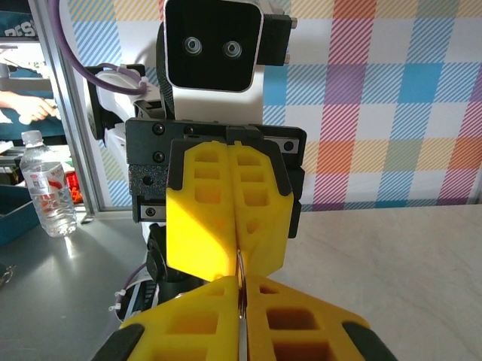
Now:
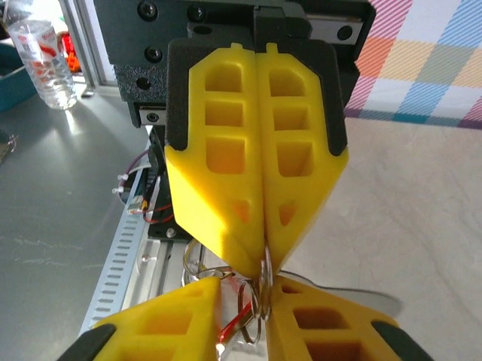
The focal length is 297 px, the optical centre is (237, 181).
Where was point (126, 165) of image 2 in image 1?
[124, 280]
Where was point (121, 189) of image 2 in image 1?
[118, 306]
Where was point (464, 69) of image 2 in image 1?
[420, 156]
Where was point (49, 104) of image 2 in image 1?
[49, 233]
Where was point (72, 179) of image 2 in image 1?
[67, 302]
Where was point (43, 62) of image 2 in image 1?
[49, 195]
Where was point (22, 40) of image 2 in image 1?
[33, 178]
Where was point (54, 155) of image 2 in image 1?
[50, 280]
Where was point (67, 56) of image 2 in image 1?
[70, 190]
